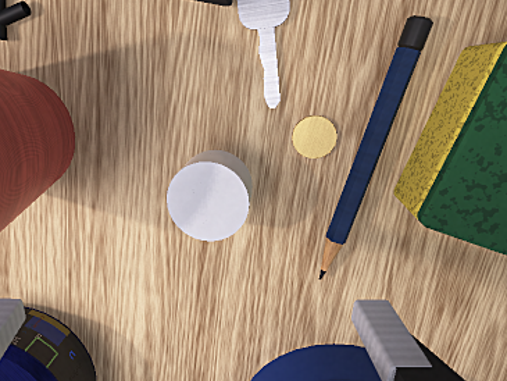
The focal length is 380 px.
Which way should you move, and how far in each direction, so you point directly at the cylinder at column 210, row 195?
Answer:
About 0.7 centimetres to the right and 1.1 centimetres up.
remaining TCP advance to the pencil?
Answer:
6.1 centimetres from the fingertips.
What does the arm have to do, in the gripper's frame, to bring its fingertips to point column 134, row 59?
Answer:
Approximately 2.8 centimetres to the left, 6.2 centimetres up and 9.1 centimetres forward.
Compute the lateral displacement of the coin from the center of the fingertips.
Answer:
Roughly 5.2 centimetres to the right for the coin.
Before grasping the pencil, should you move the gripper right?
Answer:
yes
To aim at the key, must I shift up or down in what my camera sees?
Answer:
Up, as the camera sees it.
